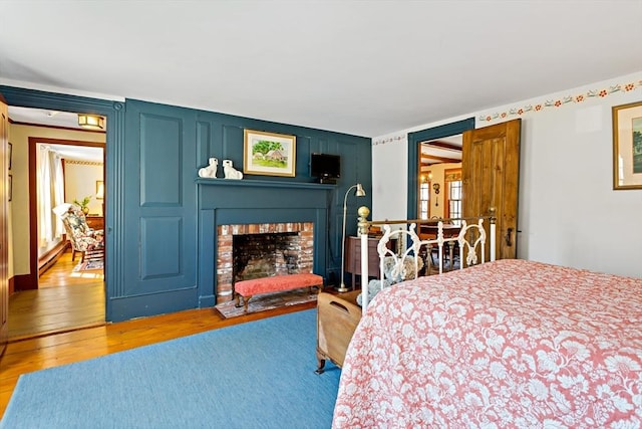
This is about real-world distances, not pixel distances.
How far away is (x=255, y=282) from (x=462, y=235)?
233 centimetres

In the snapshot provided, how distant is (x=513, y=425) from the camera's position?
1101mm

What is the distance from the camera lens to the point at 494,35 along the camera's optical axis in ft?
6.48

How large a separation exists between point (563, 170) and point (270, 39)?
281 cm

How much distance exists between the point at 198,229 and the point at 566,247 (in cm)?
373

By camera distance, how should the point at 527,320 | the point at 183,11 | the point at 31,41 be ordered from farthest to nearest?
the point at 31,41, the point at 183,11, the point at 527,320

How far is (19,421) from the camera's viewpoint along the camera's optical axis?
1.74m

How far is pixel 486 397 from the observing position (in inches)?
46.5

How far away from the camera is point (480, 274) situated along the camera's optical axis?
73.0 inches

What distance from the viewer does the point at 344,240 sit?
4.70m

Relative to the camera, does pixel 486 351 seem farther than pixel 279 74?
No

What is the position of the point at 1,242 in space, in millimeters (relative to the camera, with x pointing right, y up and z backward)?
(-2502, -220, -2512)

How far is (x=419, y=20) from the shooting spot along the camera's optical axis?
1825 millimetres

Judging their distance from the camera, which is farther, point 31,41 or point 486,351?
point 31,41

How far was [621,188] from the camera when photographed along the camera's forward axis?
2.61 m

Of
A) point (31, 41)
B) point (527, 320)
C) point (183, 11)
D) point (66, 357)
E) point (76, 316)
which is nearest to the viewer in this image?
point (527, 320)

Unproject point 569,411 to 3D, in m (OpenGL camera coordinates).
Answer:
(0.76, -0.60, -0.98)

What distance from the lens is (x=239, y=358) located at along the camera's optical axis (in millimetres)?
2451

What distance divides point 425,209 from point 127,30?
867 cm

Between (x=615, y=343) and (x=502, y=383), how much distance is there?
37 cm

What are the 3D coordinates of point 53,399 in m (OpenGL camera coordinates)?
(-1.62, -1.12, -1.94)

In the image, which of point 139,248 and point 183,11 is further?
point 139,248

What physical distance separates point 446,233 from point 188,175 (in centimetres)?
460
